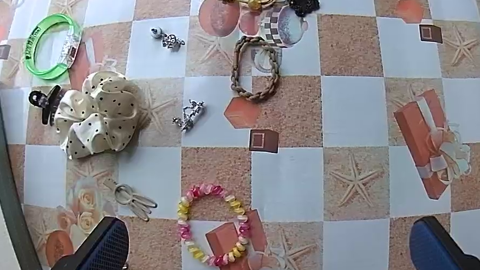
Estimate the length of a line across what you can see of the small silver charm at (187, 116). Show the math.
Physical span ≈ 3.2 cm
Edge pixels: (179, 126), (202, 101)
Span in pixels = √((202 − 179)² + (126 − 101)²) = 34 px
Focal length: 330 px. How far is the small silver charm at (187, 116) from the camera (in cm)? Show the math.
Depth = focal length × physical span / span in pixels = 330 × 3.2 / 34 = 31.1 cm
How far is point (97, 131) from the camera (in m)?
0.269
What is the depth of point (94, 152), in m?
0.272
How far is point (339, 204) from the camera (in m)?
0.287
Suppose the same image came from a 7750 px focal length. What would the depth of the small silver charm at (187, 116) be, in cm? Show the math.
Depth = focal length × physical span / span in pixels = 7750 × 3.2 / 34 = 729.4 cm
